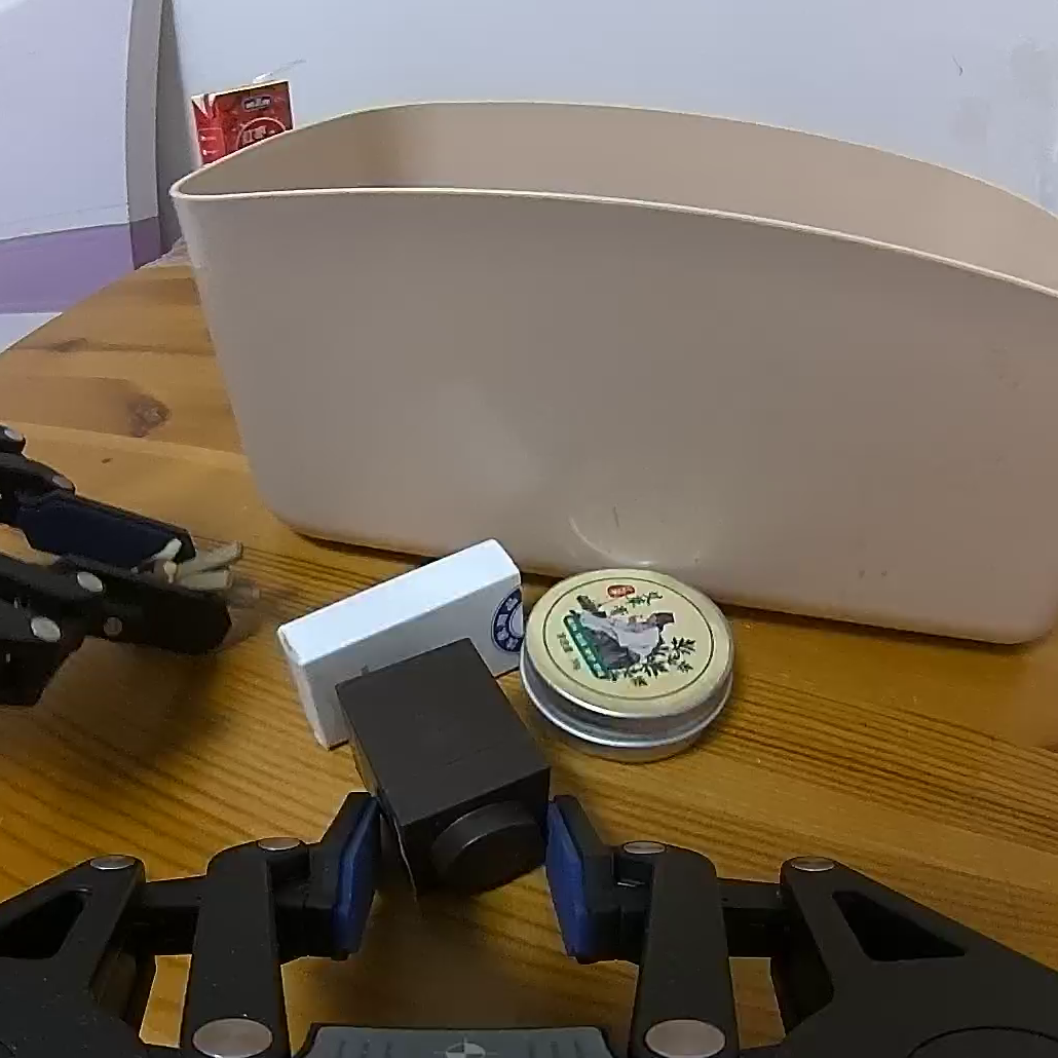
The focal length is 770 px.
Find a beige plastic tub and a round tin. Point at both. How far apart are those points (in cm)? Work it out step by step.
Beige plastic tub: at (776, 368), depth: about 14.7 cm
Round tin: at (627, 654), depth: about 18.0 cm
Gap across the image: about 6.8 cm
Depth gap = 18.0 - 14.7 = 3.3 cm
Total distance = sqrt(gap across the image^2 + depth gap^2) = sqrt(6.8^2 + 3.3^2) = 7.6 cm
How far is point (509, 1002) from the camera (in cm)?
14.2
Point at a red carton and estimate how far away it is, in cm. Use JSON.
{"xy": [239, 117], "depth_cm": 38.9}
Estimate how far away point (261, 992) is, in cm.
6.4
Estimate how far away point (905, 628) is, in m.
0.199
